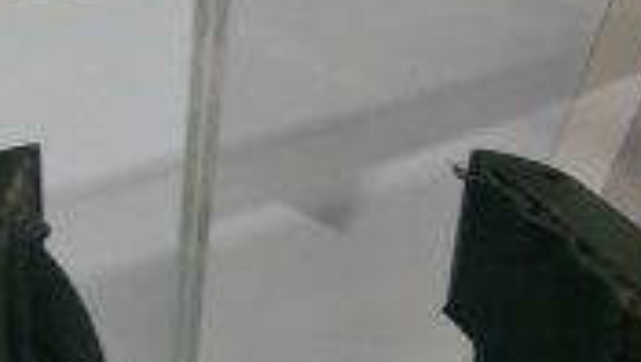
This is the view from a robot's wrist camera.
Input: Estimate the distance between the camera and point 119,151. In inches, please. Return JSON.
Output: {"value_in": 11.4}
Input: How far is point 86,53 from where the picture was taken in inches? Return JSON.
Output: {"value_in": 13.1}
Input: Say the depth of point 1,31. In inches, please. Return JSON.
Output: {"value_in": 12.9}
Input: What's the depth to point 27,71 in inches? Return JSON.
Output: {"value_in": 12.3}
Input: How much is the distance from point 86,53 to point 1,31 in inches? Return JSON.
Output: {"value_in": 1.5}
